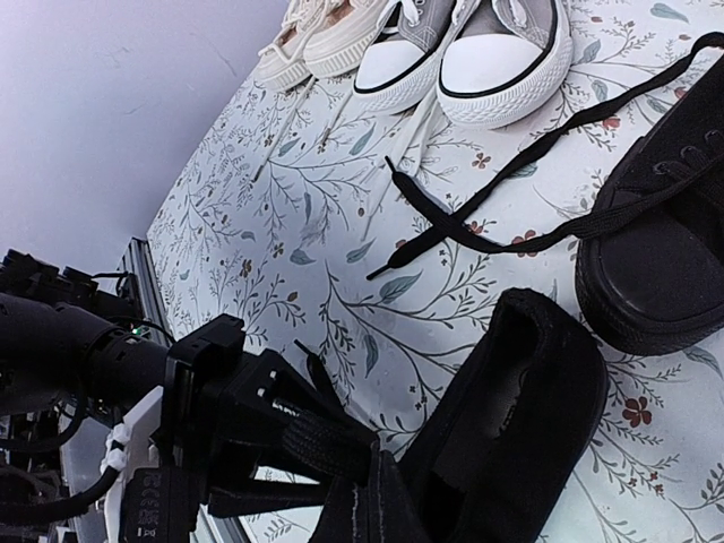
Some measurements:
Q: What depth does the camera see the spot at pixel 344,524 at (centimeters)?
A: ~6.2 cm
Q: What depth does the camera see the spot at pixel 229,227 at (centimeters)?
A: ~40.5 cm
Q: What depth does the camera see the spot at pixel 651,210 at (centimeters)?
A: ~12.0 cm
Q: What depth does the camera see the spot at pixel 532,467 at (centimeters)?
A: ~11.8 cm
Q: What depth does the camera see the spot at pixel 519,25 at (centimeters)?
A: ~19.5 cm
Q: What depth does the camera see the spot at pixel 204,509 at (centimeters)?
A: ~27.7 cm
